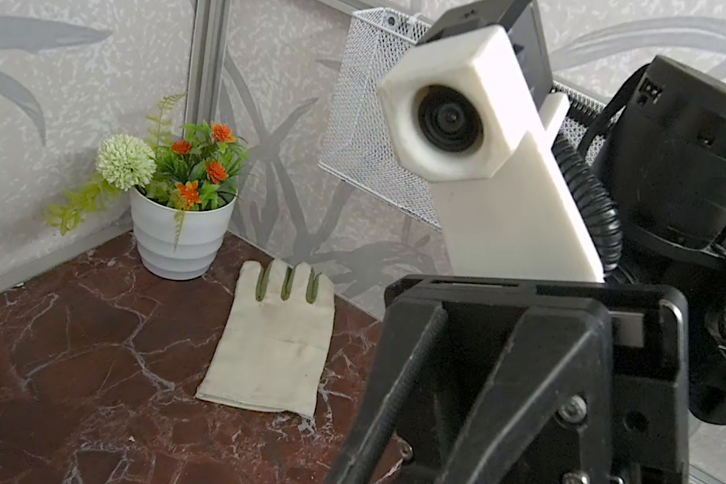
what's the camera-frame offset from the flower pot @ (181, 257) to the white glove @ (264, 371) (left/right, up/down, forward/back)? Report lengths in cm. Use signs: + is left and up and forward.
(-11.7, -12.6, -5.0)
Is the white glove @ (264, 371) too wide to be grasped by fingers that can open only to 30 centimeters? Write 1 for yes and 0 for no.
0
